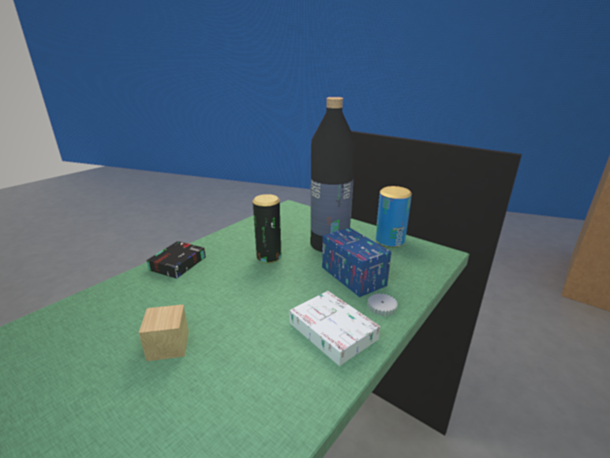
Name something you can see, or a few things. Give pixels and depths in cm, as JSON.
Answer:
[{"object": "gear", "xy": [382, 305], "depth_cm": 60.1}, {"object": "can", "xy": [267, 228], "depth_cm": 70.0}, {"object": "box", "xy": [356, 260], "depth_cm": 61.8}, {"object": "bottle", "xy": [331, 174], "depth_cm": 70.0}]

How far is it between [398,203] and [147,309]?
0.512 meters

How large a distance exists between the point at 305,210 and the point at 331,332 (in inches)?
20.23

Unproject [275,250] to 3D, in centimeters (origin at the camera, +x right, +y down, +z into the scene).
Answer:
(-5.9, 4.4, 72.8)

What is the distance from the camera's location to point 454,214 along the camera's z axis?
1.059m

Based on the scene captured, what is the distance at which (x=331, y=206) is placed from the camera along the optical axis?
0.730 metres

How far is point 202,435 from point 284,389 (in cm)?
11.0

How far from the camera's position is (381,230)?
31.27 inches

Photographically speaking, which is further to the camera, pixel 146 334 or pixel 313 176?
pixel 313 176

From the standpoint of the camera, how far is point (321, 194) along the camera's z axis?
2.379 feet

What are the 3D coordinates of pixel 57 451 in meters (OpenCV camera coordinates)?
(-0.270, 0.242, 0.387)

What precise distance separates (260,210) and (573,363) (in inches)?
71.56

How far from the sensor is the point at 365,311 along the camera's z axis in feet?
1.975

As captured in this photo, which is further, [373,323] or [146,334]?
[373,323]

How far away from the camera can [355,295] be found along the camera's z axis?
641mm

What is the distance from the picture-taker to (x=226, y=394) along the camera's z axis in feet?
1.489

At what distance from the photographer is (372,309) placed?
0.596 m

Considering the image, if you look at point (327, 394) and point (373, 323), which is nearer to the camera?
point (327, 394)
